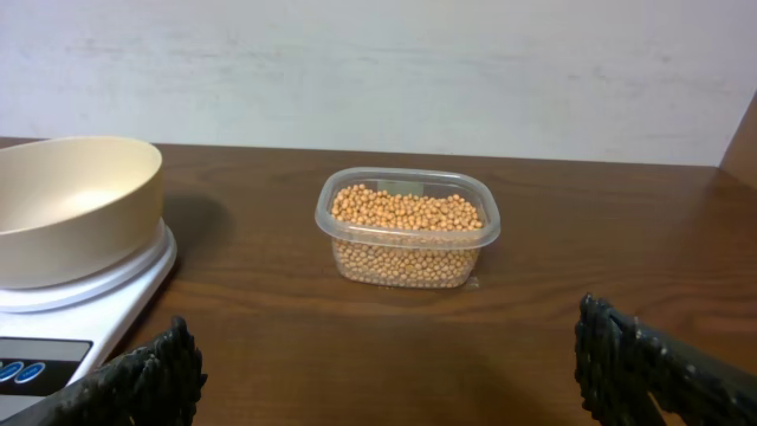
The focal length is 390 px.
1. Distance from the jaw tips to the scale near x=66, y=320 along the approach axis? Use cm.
Approximately 14.6 centimeters.
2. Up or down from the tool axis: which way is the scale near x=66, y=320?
In the gripper frame, pointing straight at the scale near x=66, y=320 requires the gripper to move down.
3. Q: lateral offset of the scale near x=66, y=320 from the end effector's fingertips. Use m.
0.226 meters to the left to line up with the scale near x=66, y=320.
